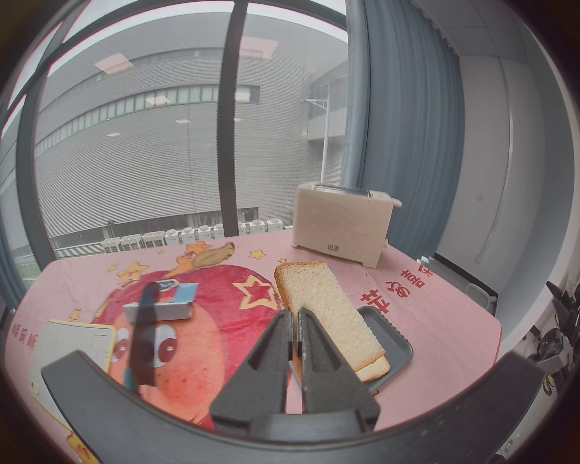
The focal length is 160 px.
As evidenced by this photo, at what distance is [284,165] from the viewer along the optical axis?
32.45 inches

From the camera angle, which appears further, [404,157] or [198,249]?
[404,157]

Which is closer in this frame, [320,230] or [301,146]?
[320,230]

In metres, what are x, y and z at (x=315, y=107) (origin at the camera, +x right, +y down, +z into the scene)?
(0.130, -0.636, 0.701)

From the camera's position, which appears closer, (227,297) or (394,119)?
(227,297)

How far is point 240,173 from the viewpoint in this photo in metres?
0.798

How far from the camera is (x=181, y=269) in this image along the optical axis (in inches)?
11.27

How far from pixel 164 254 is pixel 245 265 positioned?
0.213 m

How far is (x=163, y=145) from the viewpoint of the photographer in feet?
1.813

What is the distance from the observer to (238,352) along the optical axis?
0.156 metres

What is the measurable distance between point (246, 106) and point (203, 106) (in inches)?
8.48

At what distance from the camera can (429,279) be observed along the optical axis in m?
0.286

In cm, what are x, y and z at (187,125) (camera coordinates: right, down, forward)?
(-46.1, -47.0, 55.8)

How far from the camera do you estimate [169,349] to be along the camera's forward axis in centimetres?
13.7

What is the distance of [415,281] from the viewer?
0.936 ft

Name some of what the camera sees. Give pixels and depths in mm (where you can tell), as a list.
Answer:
- cream two-slot toaster (339, 221): 347 mm
- dark tray (395, 345): 164 mm
- pale cutting board (62, 345)
- black-handled knife (143, 339)
- white bread slice (323, 304)

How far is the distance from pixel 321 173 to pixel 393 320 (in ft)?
2.664

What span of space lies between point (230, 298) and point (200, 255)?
16.4cm
